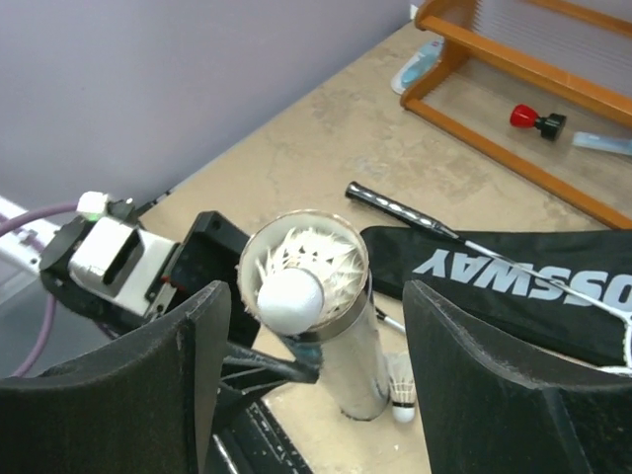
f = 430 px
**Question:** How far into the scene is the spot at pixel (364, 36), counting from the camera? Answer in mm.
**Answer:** about 912 mm

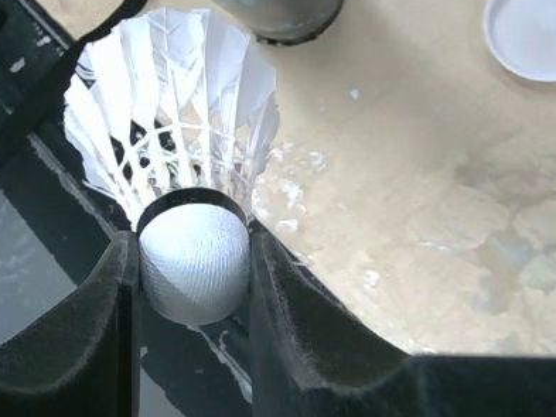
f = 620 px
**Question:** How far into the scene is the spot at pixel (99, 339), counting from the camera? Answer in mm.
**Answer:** about 81 mm

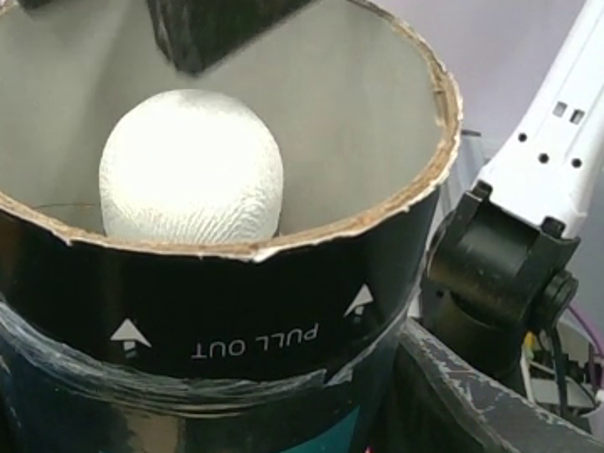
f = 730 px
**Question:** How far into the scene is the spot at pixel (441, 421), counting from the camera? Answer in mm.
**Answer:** about 106 mm

